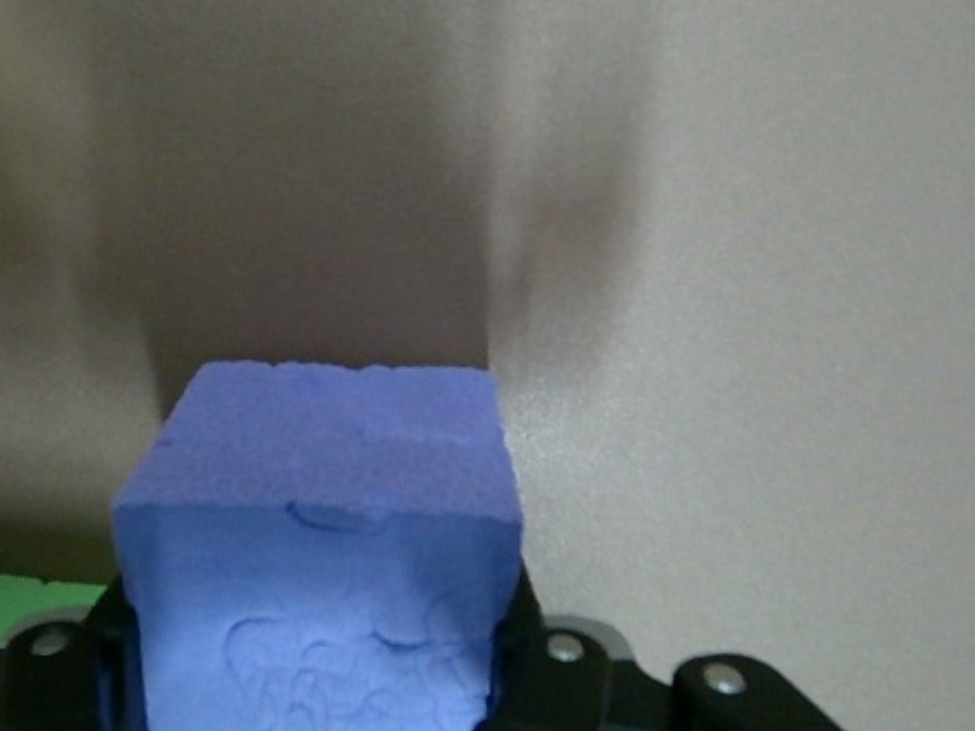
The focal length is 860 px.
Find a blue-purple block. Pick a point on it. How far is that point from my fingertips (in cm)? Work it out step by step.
Where the fingertips would meet: at (332, 597), depth ≈ 16.4 cm
Blue-purple block: at (318, 523), depth ≈ 12.0 cm
Ahead = object depth - fingertip depth = 12.0 - 16.4 = -4.4 cm
Right of the fingertips ≈ 0.1 cm
Down from the fingertips ≈ -2.7 cm
Distance = √(ahead² + right² + down²) = √((-4.4)² + 0.1² + (-2.7)²) = 5.2 cm
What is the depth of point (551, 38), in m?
0.154
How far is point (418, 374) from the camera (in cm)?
16.6
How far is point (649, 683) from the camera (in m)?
0.116
